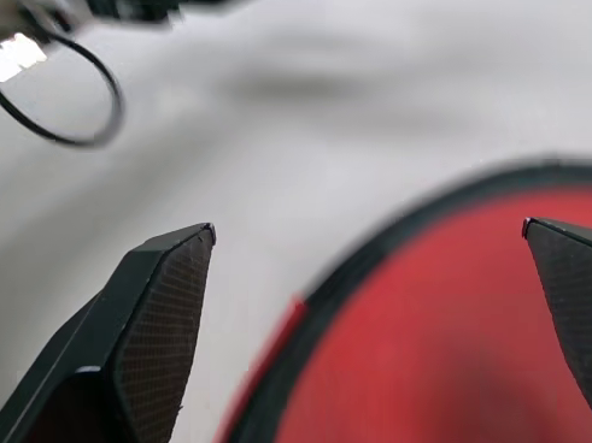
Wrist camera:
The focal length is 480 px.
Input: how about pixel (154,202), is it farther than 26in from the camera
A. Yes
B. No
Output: B
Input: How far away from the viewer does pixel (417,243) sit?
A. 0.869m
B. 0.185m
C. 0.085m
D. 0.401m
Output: B
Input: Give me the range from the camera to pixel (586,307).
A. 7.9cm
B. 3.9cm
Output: A
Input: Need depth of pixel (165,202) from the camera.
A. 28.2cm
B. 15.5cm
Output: A
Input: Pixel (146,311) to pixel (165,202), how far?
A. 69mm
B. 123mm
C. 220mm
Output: C
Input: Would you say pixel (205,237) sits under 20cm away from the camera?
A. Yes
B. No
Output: A
